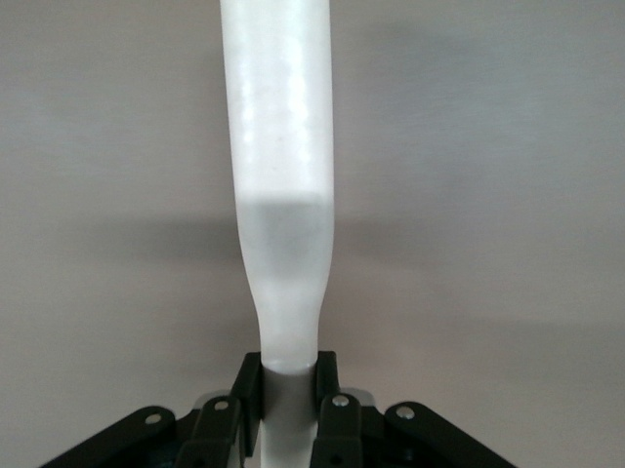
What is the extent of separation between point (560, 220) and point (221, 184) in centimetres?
21.1

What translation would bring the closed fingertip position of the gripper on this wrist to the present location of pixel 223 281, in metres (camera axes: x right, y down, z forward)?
(-0.052, -0.028, 0.096)

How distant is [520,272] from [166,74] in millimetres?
255

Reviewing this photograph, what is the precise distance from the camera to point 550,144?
219 millimetres

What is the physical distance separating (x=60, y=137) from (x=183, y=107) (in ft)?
0.300

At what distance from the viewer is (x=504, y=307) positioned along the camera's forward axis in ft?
0.780

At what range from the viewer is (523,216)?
0.226 m

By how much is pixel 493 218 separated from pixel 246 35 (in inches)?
6.95

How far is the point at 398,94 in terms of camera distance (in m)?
0.225

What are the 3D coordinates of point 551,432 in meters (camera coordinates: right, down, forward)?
(0.157, 0.131, 0.249)

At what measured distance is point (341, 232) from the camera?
244 millimetres

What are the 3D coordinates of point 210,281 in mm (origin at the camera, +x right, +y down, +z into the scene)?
(-72, 32, 261)

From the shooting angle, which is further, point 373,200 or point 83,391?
point 83,391

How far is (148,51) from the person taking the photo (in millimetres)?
238

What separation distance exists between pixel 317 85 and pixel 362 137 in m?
0.100

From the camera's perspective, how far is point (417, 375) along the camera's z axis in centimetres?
25.4

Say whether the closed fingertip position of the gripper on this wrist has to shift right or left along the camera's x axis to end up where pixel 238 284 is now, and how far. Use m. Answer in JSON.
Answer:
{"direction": "left", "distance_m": 0.041}

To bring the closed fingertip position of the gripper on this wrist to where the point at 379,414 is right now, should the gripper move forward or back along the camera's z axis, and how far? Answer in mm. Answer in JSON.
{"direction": "back", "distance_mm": 47}

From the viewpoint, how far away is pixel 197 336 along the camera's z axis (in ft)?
0.882

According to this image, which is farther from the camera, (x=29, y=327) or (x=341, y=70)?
(x=29, y=327)

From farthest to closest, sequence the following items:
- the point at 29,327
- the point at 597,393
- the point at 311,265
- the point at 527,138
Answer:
the point at 29,327 → the point at 597,393 → the point at 527,138 → the point at 311,265

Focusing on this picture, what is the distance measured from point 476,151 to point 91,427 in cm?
34.3

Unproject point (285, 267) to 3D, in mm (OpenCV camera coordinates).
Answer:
(-11, 12, 146)

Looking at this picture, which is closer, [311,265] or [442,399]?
[311,265]

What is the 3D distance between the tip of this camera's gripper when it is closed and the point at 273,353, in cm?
1.9

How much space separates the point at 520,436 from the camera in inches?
9.93

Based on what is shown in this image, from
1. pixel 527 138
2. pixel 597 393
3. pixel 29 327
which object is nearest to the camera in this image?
pixel 527 138
